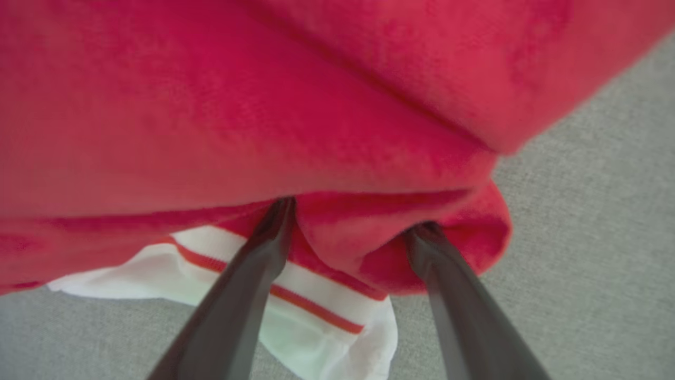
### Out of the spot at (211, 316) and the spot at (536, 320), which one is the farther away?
the spot at (536, 320)

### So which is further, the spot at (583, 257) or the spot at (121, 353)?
the spot at (121, 353)

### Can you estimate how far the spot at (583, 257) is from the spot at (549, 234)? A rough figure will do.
around 18 mm

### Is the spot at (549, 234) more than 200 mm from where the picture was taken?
no

